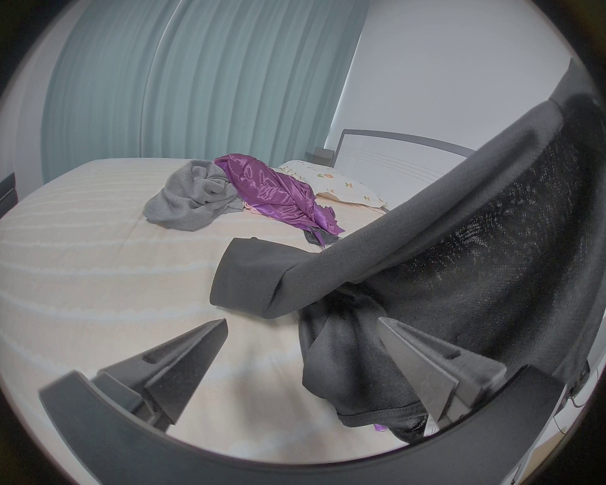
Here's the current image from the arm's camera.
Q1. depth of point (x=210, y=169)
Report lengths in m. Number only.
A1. 0.328

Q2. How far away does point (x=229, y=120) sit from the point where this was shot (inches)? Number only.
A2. 43.7

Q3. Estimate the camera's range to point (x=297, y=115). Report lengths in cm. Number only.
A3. 128.7

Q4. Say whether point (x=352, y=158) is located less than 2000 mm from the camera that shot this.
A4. yep

